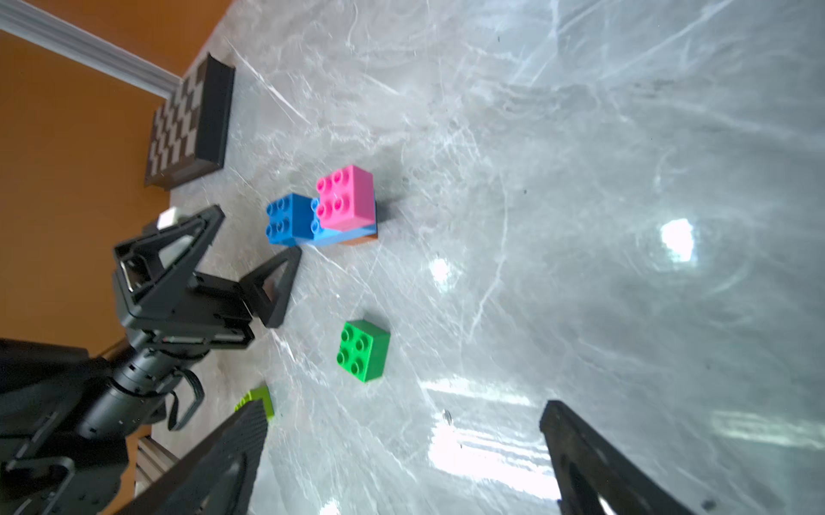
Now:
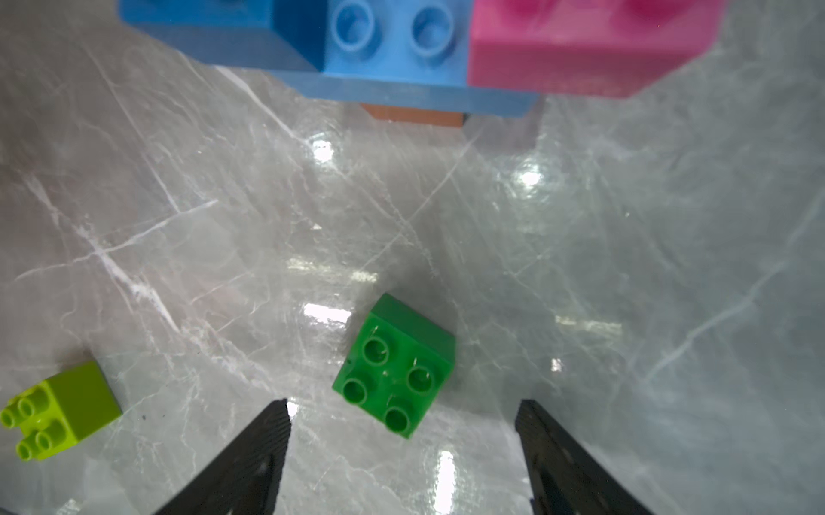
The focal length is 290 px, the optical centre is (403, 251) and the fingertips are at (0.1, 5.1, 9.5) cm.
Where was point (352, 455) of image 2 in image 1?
[360, 418]
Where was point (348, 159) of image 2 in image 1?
[345, 263]
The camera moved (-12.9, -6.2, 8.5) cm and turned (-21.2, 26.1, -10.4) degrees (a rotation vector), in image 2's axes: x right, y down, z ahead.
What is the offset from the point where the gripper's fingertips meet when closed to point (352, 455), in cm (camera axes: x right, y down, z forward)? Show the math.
Same point in image 1: (360, 418)
Lens distortion: small
Corrected for the turn = (360, 418) rotated by (21.2, -26.1, 10.4) degrees = (196, 290)
Disparity in y = 290 - 455 = -165 px
Pixels from centre = 290 - 251 = 39 px
Depth = (focal length * move down - pixels from centre * move ahead) / disparity = (290 * (-6.2) - 39 * 8.5) / (-165) = (-1798 - 331.5) / (-165) = -2129.5 / (-165) = 12.9 cm
Right of the camera ~ -2.3 cm
Down from the camera ~ 8.5 cm
From the fingertips = (right, down, depth) - fingertips = (-2.3, 8.5, 12.9) - (0.1, 5.1, 9.5) = (-2.4, 3.4, 3.4) cm
Between the fingers? no
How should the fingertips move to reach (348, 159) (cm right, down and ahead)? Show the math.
Same point in image 1: (345, 263)
Lens distortion: small
Corrected for the turn = (345, 263) rotated by (21.2, -26.1, 10.4) degrees = (179, 110)
Disparity in x = 179 - 348 = -169 px
Pixels from centre = 179 - 403 = -224 px
Depth = (focal length * move right - pixels from centre * move ahead) / disparity = (290 * (-12.9) - (-224) * 8.5) / (-169) = (-3741 - (-1904)) / (-169) = -1837 / (-169) = 10.9 cm
Right of the camera ~ -2.1 cm
Down from the camera ~ -3.2 cm
From the fingertips = (right, down, depth) - fingertips = (-2.1, -3.2, 10.9) - (0.1, 5.1, 9.5) = (-2.2, -8.3, 1.4) cm
Between the fingers? no
